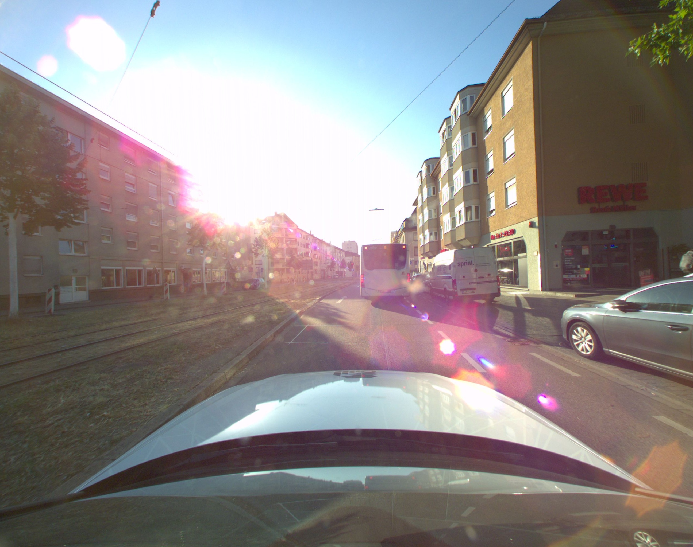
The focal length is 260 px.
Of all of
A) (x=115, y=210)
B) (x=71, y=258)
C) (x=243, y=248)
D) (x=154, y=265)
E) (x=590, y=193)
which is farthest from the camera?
(x=243, y=248)

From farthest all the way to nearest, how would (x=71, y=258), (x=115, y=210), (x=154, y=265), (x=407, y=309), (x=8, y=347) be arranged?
(x=154, y=265)
(x=115, y=210)
(x=71, y=258)
(x=407, y=309)
(x=8, y=347)

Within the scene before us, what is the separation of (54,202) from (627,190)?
24981 millimetres

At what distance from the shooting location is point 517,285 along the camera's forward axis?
15.1m

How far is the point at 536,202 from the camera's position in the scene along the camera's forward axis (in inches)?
510

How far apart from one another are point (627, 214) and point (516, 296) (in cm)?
661

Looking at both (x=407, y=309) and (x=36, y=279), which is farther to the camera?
(x=36, y=279)

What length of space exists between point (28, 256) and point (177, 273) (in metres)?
13.0

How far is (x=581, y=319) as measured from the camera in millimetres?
4396

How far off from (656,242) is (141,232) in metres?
37.7

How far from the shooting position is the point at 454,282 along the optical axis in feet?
35.9

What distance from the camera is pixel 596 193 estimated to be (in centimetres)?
1259

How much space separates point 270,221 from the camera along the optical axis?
226ft

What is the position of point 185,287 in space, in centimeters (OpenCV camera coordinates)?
(-2148, 199, 3358)

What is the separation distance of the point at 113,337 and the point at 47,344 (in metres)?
1.24

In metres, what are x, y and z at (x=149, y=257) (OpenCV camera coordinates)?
(-20.44, -1.49, 26.28)

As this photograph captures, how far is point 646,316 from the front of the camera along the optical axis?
3.32 meters

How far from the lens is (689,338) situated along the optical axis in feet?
9.53

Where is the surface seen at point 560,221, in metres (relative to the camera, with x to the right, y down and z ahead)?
(10.33, -2.47, 12.81)

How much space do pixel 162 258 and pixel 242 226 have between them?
61.6 ft

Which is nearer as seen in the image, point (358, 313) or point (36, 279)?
point (358, 313)

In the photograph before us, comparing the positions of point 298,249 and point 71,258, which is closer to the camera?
point 71,258

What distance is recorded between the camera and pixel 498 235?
16.9m
